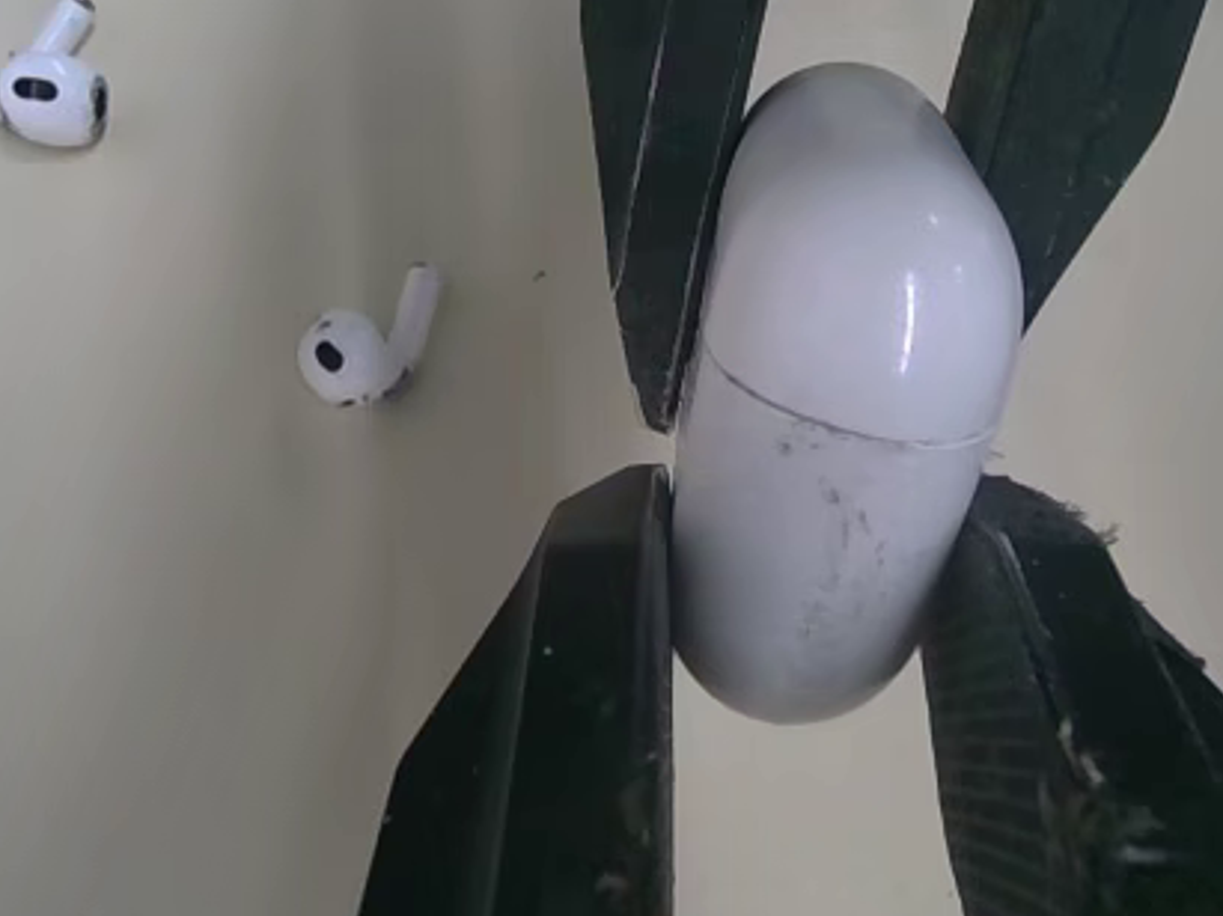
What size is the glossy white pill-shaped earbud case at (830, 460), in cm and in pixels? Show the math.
True size ≈ 4.7 cm
Edges: (778, 721), (907, 85)
Size in the image = √((907 - 778)² + (721 - 85)²) = 649 px
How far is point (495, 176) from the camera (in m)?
0.22
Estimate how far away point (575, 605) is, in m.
0.07
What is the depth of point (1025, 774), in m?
0.07
